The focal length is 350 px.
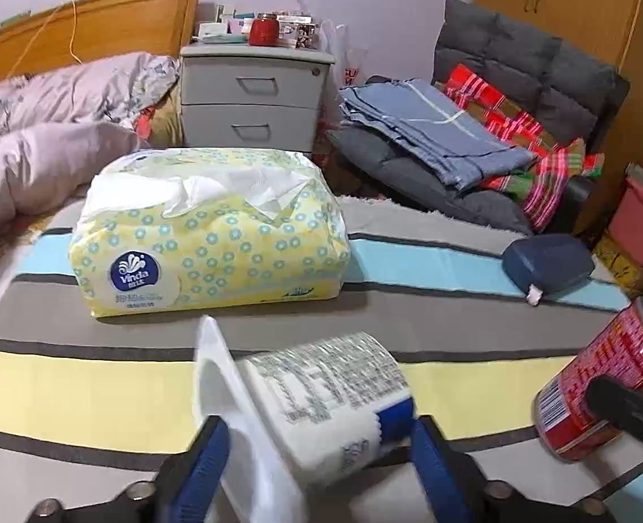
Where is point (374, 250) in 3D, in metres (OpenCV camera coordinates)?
(0.036, -0.008, 0.232)

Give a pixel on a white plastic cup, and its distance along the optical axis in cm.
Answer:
[326,415], 9.2 cm

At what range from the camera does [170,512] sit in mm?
57

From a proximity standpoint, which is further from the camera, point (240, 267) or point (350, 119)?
point (350, 119)

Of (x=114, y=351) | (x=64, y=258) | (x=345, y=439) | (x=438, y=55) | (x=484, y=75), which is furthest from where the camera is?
(x=438, y=55)

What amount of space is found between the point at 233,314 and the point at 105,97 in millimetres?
844

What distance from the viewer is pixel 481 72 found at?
0.64 meters

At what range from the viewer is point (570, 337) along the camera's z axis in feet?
0.69

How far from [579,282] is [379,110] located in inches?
19.64

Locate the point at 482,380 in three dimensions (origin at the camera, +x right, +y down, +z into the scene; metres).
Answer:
(0.087, 0.060, 0.163)

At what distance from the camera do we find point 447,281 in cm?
22.4

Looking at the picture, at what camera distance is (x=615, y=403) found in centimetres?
9.3

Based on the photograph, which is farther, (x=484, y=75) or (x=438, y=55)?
(x=438, y=55)

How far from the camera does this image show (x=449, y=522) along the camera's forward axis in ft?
0.20

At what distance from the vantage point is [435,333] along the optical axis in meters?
0.18

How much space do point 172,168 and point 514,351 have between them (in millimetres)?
216

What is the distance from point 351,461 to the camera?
0.09 m

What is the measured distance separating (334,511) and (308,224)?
12.0 centimetres
